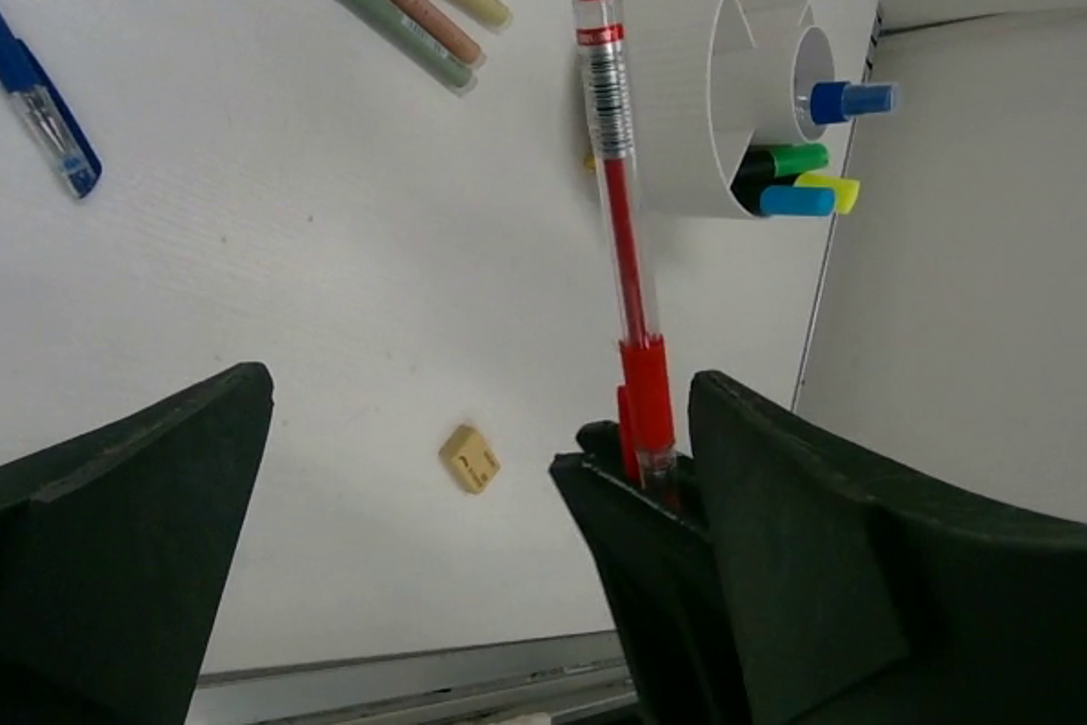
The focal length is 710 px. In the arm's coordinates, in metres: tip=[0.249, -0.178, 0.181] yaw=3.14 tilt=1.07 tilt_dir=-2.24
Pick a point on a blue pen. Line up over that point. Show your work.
Blue pen: at (39, 102)
Where the gripper would land: (150, 308)
Error right in the picture: about -0.033 m
Error up in the picture: about 0.069 m
Picture right, in the arm's axes = (cos(yaw), sin(yaw)) = (cos(3.14), sin(3.14)) = (-1.000, 0.002)
Picture up, in the arm's axes = (-sin(yaw), cos(yaw)) = (-0.002, -1.000)
Move = error right * picture right + error up * picture up = -0.033 * (-1.000, 0.002) + 0.069 * (-0.002, -1.000) = (0.033, -0.069) m
Goal = tip + move = (0.249, -0.178) + (0.033, -0.069) = (0.282, -0.247) m
Length of the move = sqrt(0.033^2 + (-0.069)^2) = 0.076 m
Already lined up (within 0.02 m)? 0.076 >= 0.02, so no
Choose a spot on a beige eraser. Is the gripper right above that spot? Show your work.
Beige eraser: at (466, 451)
Where the gripper would land: (150, 308)
Error right in the picture: about 0.149 m
Error up in the picture: about -0.090 m
Picture right, in the arm's axes = (cos(yaw), sin(yaw)) = (cos(3.14), sin(3.14)) = (-1.000, 0.002)
Picture up, in the arm's axes = (-sin(yaw), cos(yaw)) = (-0.002, -1.000)
Move = error right * picture right + error up * picture up = 0.149 * (-1.000, 0.002) + (-0.090) * (-0.002, -1.000) = (-0.149, 0.090) m
Goal = tip + move = (0.249, -0.178) + (-0.149, 0.090) = (0.100, -0.088) m
Length of the move = sqrt((-0.149)^2 + 0.090^2) = 0.174 m
Lined up (within 0.02 m)? 0.174 >= 0.02, so no
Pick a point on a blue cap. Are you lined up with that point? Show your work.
Blue cap: at (777, 198)
Where the gripper would land: (150, 308)
Error right in the picture: about 0.285 m
Error up in the picture: about 0.041 m
Picture right, in the arm's axes = (cos(yaw), sin(yaw)) = (cos(3.14), sin(3.14)) = (-1.000, 0.002)
Picture up, in the arm's axes = (-sin(yaw), cos(yaw)) = (-0.002, -1.000)
Move = error right * picture right + error up * picture up = 0.285 * (-1.000, 0.002) + 0.041 * (-0.002, -1.000) = (-0.285, -0.040) m
Goal = tip + move = (0.249, -0.178) + (-0.285, -0.040) = (-0.036, -0.218) m
Length of the move = sqrt((-0.285)^2 + (-0.040)^2) = 0.288 m
Lined up (within 0.02 m)? 0.288 >= 0.02, so no
